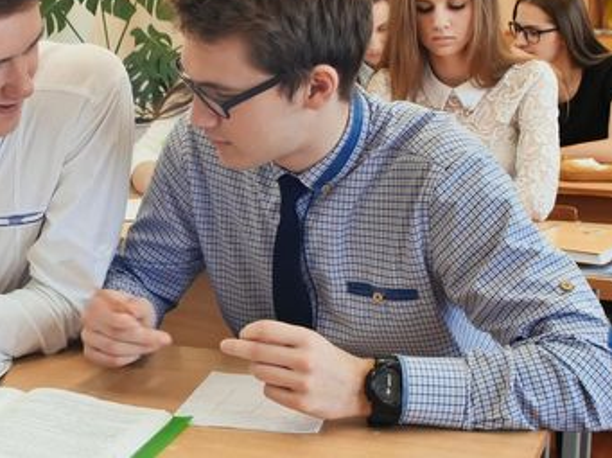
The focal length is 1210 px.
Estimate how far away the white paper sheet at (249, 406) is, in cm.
152.1
